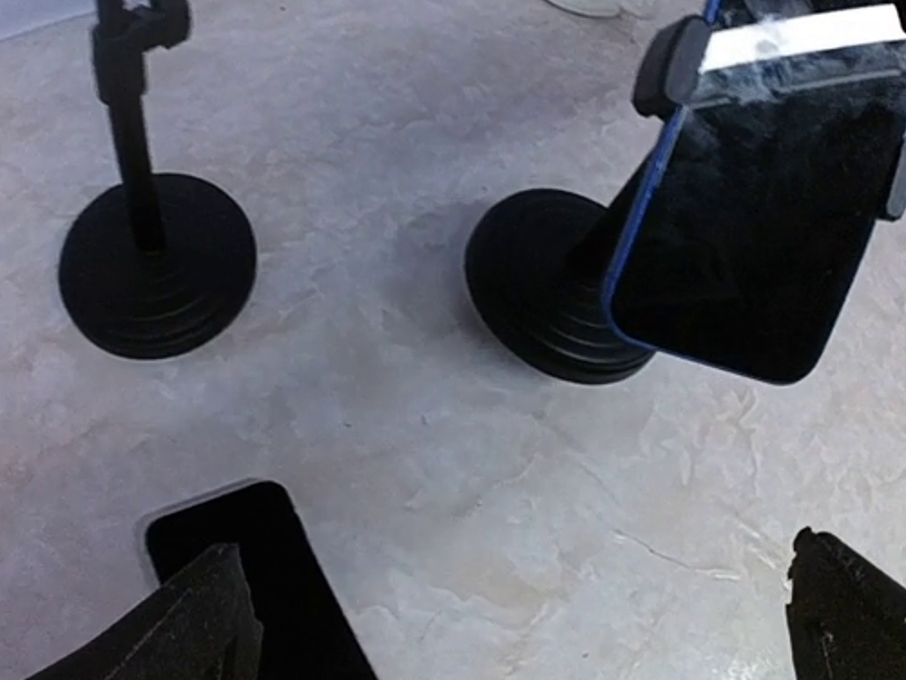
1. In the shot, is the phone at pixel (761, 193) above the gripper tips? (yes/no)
Yes
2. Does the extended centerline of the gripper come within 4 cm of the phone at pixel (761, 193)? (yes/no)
No
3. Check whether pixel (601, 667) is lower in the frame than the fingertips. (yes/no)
Yes
